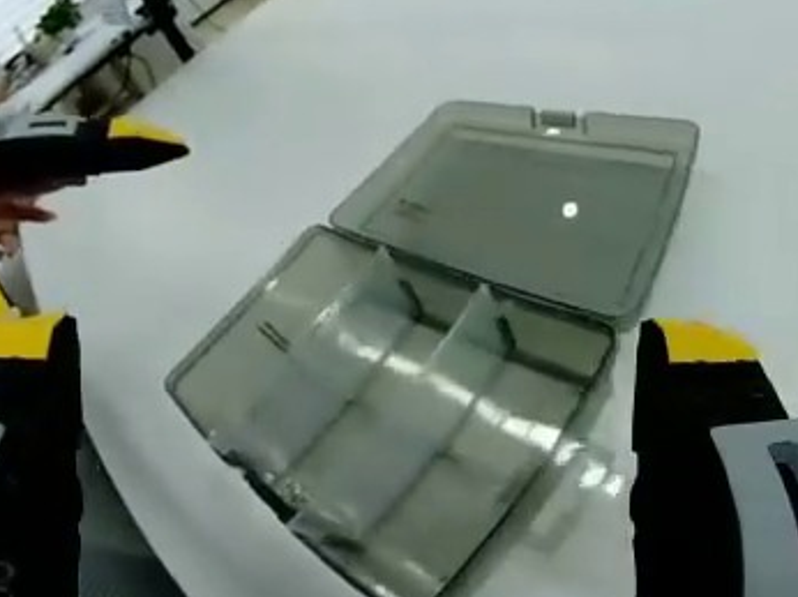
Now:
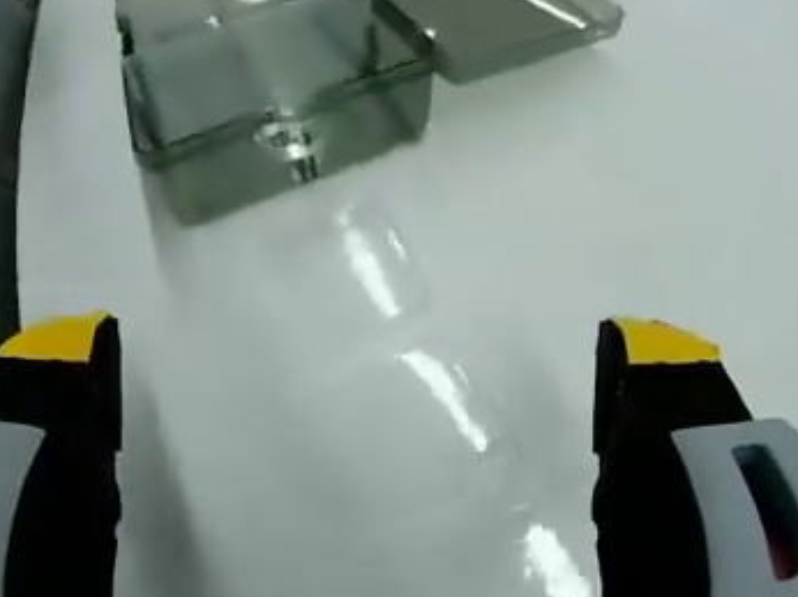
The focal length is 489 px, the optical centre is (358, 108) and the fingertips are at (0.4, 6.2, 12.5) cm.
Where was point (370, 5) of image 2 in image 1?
[493, 300]
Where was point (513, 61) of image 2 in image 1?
[659, 252]
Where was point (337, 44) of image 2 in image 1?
[481, 348]
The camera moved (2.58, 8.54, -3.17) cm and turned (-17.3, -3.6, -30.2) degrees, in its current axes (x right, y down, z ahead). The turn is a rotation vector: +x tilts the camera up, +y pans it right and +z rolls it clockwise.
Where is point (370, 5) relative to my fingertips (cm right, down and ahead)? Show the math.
In image 1: (493, 300)
Lens distortion: too large to triangulate
Depth by eye ~ 21.4 cm
Right of the camera = (x - centre x) * depth / focal length = (370 - 358) * 21.4 / 489 = 0.5 cm
Down from the camera = (y - centre y) * depth / focal length = (5 - 108) * 21.4 / 489 = -4.5 cm
Offset = (right, down, depth) - fingertips = (0.5, -4.5, 21.4) - (0.4, 6.2, 12.5) = (0.1, -10.7, 8.9) cm
If I closed now, would that point be between the fingertips? no
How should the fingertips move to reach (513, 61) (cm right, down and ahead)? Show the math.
In image 1: (659, 252)
Lens distortion: too large to triangulate
Depth by eye ~ 19.6 cm
Right of the camera ~ 6.4 cm
Down from the camera ~ -2.0 cm
Offset = (right, down, depth) - fingertips = (6.4, -2.0, 19.6) - (0.4, 6.2, 12.5) = (6.0, -8.2, 7.1) cm
If I closed now, would that point be between the fingertips? no
